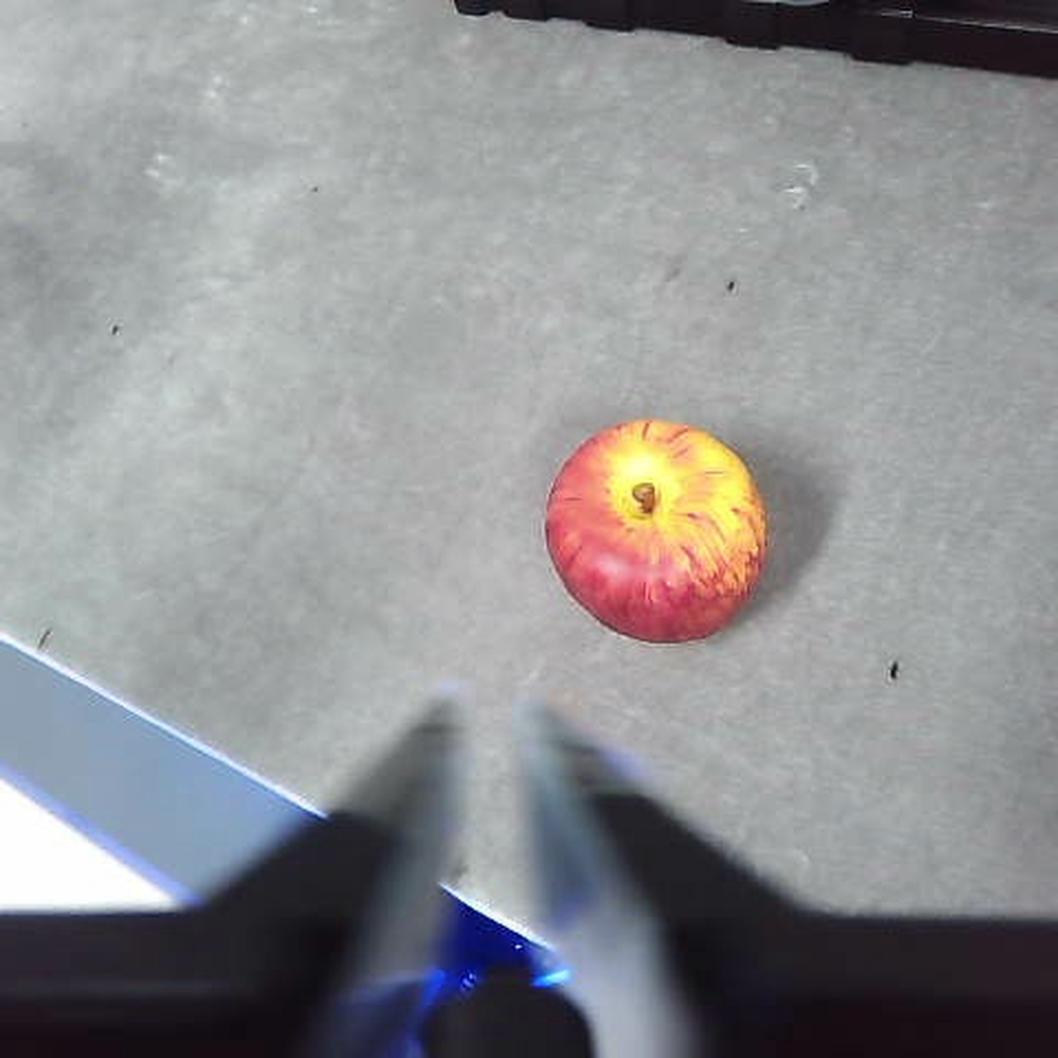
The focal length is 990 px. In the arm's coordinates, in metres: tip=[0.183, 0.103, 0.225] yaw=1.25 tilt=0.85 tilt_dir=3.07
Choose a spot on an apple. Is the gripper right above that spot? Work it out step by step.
Apple: at (655, 516)
Going straight down, the gripper lands at: (669, 888)
Offset right in the image ≈ 0.010 m
Offset up in the image ≈ 0.101 m
Image right, in the arm's axes = (cos(yaw), sin(yaw)) = (cos(1.25), sin(1.25)) = (0.315, 0.949)
Image up, in the arm's axes = (-sin(yaw), cos(yaw)) = (-0.949, 0.315)
Move = offset right · image right + offset up · image up = 0.010 · (0.315, 0.949) + 0.101 · (-0.949, 0.315) = (-0.093, 0.041) m
Target = tip + move = (0.183, 0.103) + (-0.093, 0.041) = (0.090, 0.144) m
Length of the move = √((-0.093)² + 0.041²) = 0.102 m
Lined up (within 0.02 m)? 0.102 ≥ 0.02, so no
